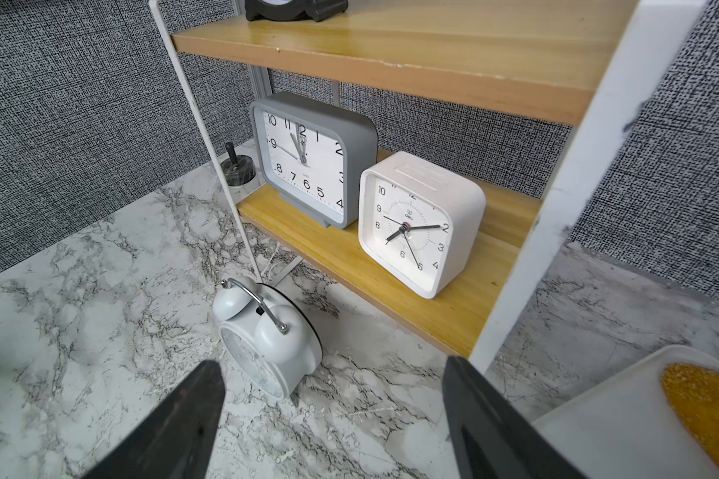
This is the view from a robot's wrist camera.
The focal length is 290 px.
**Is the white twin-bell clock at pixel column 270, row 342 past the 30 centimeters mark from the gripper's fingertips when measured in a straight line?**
No

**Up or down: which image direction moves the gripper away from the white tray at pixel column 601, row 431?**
up

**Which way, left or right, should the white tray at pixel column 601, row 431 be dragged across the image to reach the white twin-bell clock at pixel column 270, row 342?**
left

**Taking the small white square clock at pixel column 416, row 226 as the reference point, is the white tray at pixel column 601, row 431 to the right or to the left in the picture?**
right

